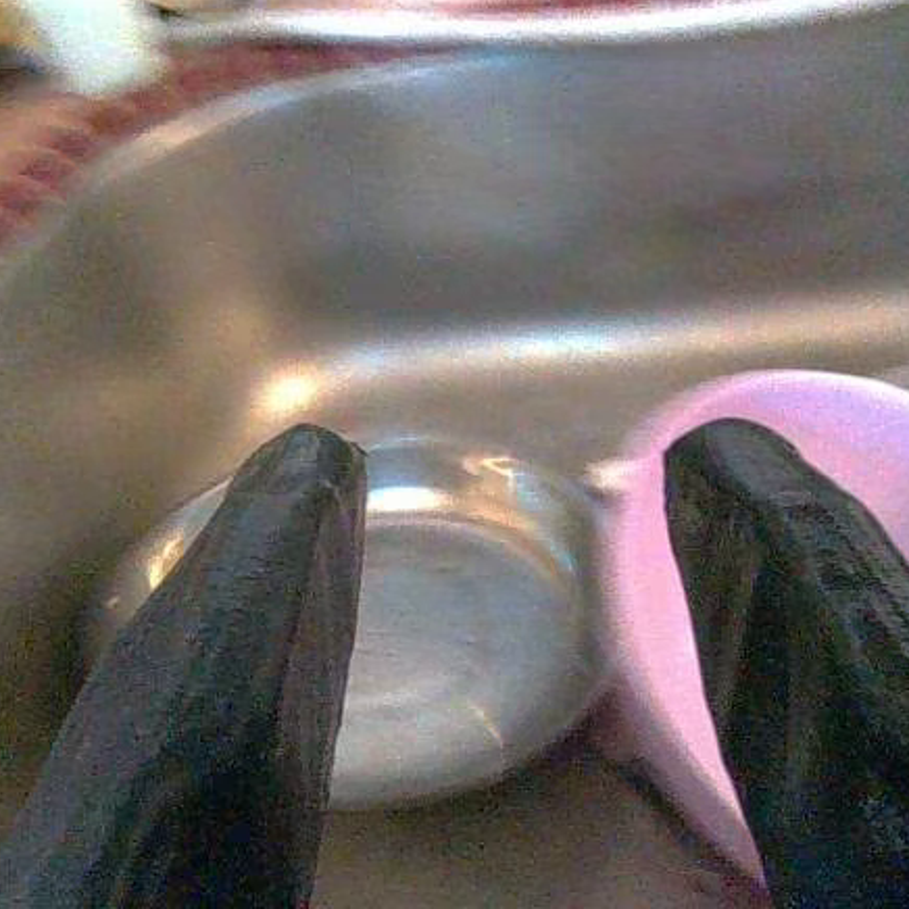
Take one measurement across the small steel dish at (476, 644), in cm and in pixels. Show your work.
Physical size ≈ 11.2 cm
Edges: (461, 789), (498, 453)
Size in pixels = √((498 - 461)² + (789 - 453)²) = 338 px
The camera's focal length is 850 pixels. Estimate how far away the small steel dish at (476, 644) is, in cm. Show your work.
Distance from the camera = focal length · physical size / size in pixels = 850 · 11.2 / 338 = 28.2 cm
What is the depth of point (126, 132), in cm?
31.2
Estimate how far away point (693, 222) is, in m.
0.33
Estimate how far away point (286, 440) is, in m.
0.09
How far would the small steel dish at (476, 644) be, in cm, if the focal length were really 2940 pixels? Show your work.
Distance from the camera = focal length · physical size / size in pixels = 2940 · 11.2 / 338 = 97.4 cm
